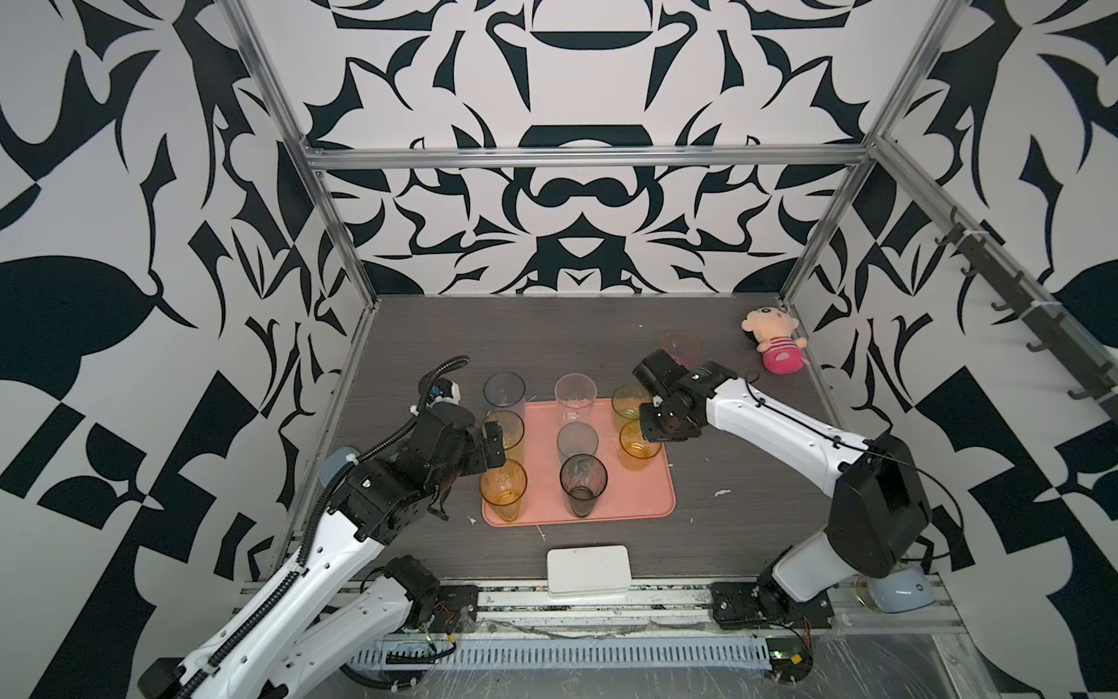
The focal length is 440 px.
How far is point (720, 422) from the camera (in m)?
0.591
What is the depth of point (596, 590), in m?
0.744
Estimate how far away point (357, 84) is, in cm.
85.9
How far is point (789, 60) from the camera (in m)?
0.834
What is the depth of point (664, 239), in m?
1.158
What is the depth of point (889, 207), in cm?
90.0
